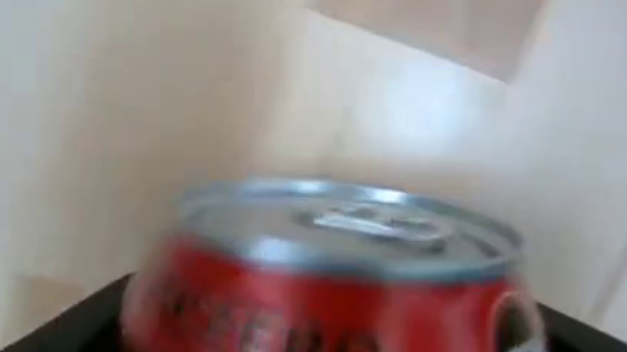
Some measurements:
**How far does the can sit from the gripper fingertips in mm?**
47 mm

